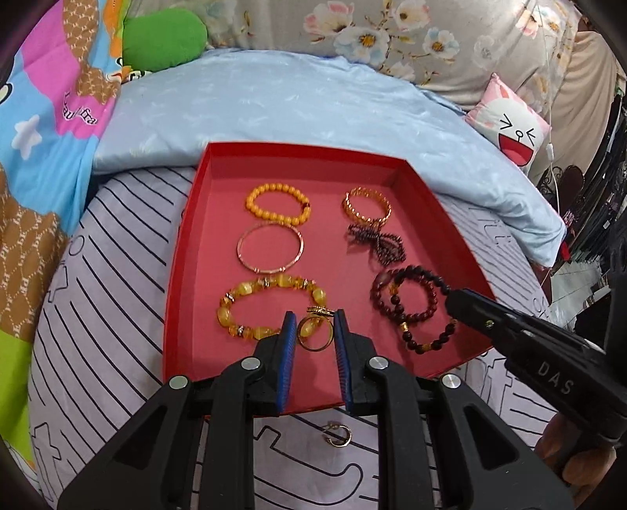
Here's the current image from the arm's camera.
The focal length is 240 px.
Tell which is farther away: point (134, 390) or point (145, 226).

Point (145, 226)

Find the depth of point (175, 209). No need to be exact.

22 cm

Say whether point (453, 300) is located less than 8.7 cm from the camera that shot this.

No

Compare point (492, 319) with point (424, 369): which one is closer to the camera?

Point (492, 319)

How far back from the lens is point (315, 79)? No need to be exact.

52 cm

Find the distance between point (453, 300) and point (134, 390). No need to be exact.

23 cm

